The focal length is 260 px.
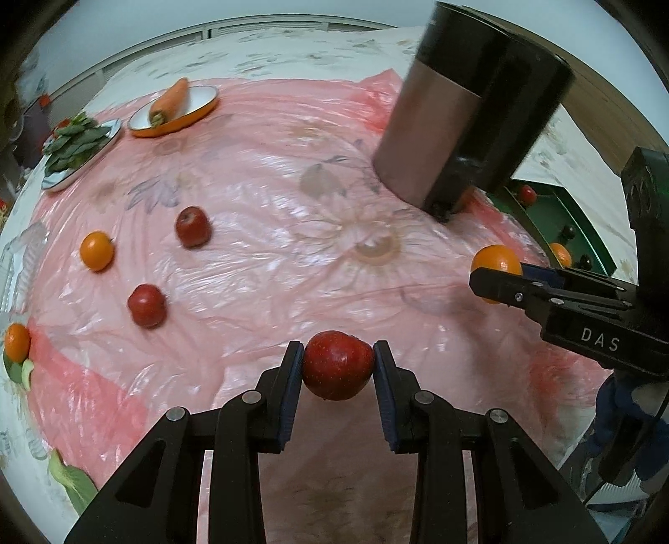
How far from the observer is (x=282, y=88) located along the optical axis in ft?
1.135

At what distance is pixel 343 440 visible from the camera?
0.445 ft

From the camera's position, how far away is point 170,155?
0.246m

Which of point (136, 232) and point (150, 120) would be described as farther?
point (150, 120)

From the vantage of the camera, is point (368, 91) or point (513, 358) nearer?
point (513, 358)

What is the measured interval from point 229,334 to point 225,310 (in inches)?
0.73

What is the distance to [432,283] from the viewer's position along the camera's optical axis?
0.689ft

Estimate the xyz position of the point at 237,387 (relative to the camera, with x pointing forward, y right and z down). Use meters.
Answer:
(0.146, -0.063, 0.067)

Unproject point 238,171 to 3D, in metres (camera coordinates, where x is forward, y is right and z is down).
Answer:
(0.241, -0.104, -0.118)

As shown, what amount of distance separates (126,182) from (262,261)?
0.224 meters

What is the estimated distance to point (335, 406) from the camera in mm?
147

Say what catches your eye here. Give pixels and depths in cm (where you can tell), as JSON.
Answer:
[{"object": "orange", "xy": [96, 250]}, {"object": "red apple", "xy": [338, 365], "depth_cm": 10.0}, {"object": "carrot", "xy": [171, 104], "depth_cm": 26.4}, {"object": "clear plastic tray", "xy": [16, 268]}]

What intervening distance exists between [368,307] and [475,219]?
0.654 feet

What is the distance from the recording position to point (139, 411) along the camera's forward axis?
0.122 meters

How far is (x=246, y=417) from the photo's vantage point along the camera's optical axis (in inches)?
2.62

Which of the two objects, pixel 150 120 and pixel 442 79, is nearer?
pixel 442 79

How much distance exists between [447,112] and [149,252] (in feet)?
0.987

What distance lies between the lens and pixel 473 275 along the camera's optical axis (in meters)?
0.145
